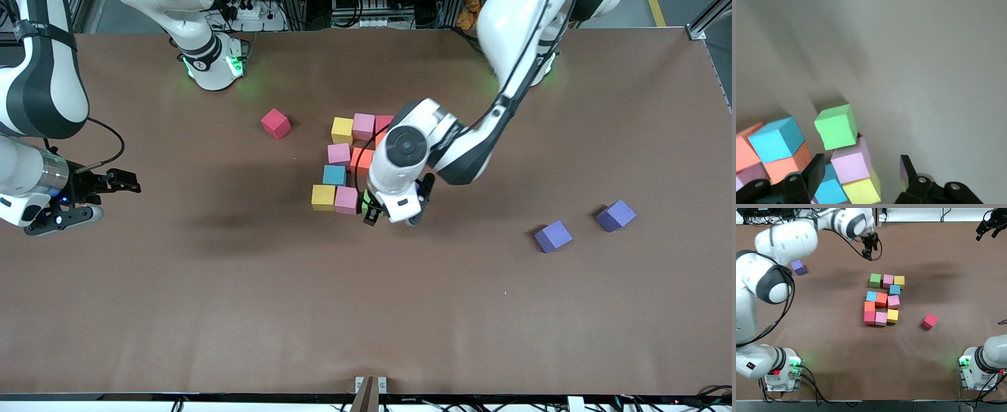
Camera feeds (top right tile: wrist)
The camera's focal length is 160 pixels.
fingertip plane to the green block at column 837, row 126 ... 116 millimeters
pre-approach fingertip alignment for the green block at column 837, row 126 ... left by 50 millimeters / up by 13 millimeters
